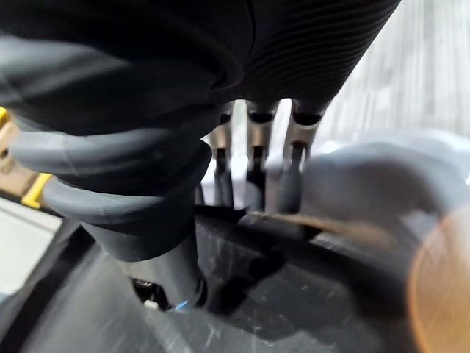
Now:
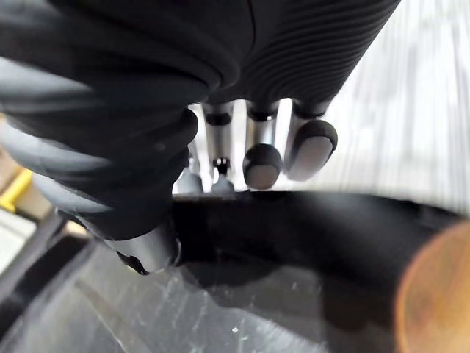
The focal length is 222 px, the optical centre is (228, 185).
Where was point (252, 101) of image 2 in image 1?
on the gripper
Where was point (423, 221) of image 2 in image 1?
moved
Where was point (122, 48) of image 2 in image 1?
on the gripper
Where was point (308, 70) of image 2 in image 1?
on the gripper
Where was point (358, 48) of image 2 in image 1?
on the gripper
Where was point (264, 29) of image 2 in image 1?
on the gripper
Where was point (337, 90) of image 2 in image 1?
on the gripper
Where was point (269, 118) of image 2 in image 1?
on the gripper
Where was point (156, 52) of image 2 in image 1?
on the gripper
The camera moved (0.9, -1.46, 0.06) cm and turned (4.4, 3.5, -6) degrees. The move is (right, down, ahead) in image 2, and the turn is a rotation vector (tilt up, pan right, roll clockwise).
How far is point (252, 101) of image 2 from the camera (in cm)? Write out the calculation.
Match in image 1: it moves with the camera, so can't triangulate
Depth ~ 9.9 cm
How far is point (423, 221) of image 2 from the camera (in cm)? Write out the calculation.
Match in image 1: it moved, so can't triangulate
Depth ~ 8.1 cm
